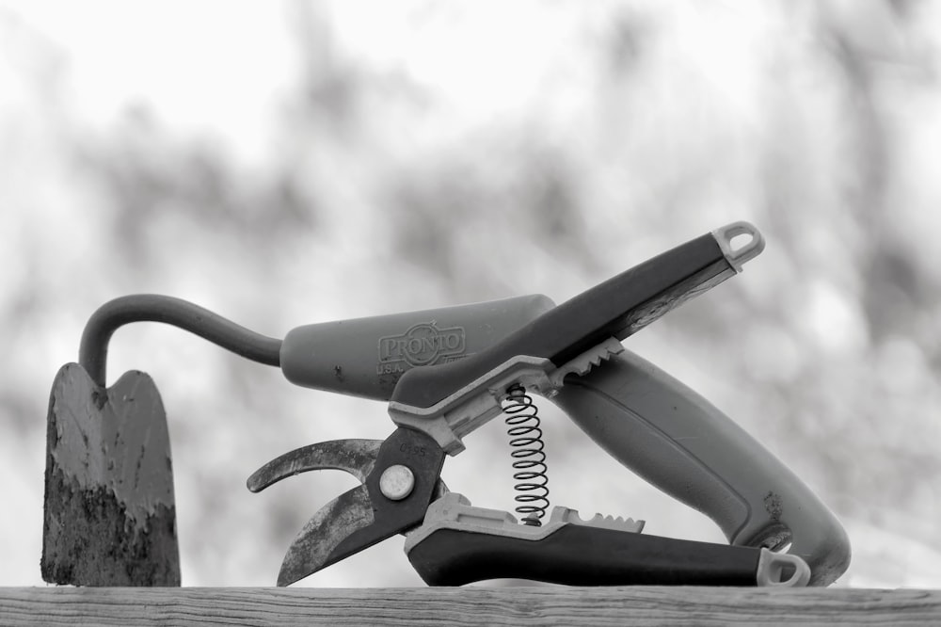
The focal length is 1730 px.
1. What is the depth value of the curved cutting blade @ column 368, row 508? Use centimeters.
57.2 centimeters.
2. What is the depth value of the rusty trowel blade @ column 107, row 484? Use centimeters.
67.6 centimeters.
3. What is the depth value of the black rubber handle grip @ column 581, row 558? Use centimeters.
53.6 centimeters.
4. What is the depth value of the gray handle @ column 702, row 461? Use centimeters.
56.4 centimeters.
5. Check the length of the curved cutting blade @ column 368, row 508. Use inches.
2.7 inches.
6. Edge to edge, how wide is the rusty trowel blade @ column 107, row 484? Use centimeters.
4.9 centimeters.
